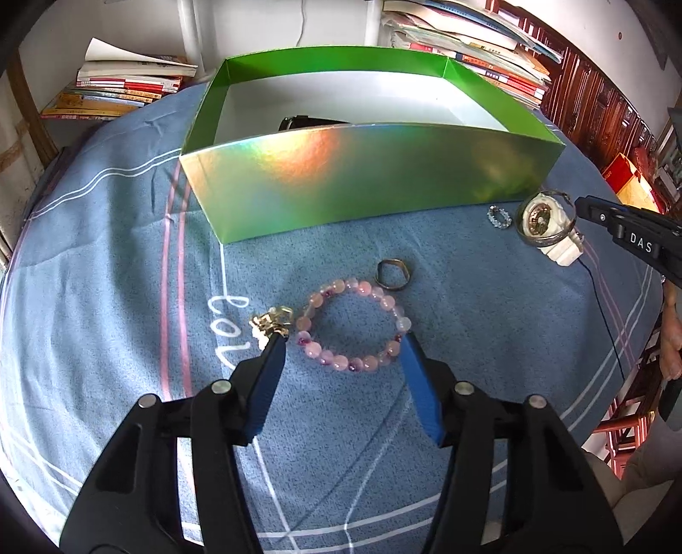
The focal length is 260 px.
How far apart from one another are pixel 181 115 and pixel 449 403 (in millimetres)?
400

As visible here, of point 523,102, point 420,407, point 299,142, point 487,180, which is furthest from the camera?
point 523,102

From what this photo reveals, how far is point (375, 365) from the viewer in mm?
127

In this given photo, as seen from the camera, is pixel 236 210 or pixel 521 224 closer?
pixel 236 210

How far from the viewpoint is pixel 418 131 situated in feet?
0.38

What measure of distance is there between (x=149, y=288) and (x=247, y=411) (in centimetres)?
12.9

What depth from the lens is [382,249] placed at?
166 millimetres

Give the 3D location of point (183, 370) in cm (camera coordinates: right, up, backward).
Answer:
(-8.8, -5.5, -12.0)

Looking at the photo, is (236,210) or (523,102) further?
(523,102)

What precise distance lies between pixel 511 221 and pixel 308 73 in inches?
10.21

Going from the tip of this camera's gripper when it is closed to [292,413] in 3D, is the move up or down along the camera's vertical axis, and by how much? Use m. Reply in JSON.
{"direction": "down", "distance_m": 0.036}

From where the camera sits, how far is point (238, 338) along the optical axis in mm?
133

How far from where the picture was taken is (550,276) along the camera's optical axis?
16.2 cm

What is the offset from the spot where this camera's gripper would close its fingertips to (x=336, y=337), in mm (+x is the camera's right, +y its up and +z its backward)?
(-2, -1, -6)

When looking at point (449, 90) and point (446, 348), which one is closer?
point (446, 348)

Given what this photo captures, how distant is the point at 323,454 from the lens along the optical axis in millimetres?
105

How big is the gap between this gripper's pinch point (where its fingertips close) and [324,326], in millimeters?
14

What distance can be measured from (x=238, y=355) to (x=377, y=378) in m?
0.07

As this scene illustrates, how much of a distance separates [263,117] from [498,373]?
1.014ft

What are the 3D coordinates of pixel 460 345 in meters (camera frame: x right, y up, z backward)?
(0.069, -0.043, -0.136)

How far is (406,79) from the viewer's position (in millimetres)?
260

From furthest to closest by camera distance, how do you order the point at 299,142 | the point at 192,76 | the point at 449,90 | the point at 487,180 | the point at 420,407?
the point at 192,76
the point at 449,90
the point at 487,180
the point at 299,142
the point at 420,407

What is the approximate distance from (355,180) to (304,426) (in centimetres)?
13.3

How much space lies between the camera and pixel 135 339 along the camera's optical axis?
124 mm

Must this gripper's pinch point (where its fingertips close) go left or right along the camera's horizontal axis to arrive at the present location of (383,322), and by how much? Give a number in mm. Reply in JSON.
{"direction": "right", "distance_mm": 24}

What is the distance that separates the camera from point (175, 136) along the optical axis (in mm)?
231

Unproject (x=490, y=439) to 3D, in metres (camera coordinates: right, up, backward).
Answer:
(0.040, -0.045, -0.051)
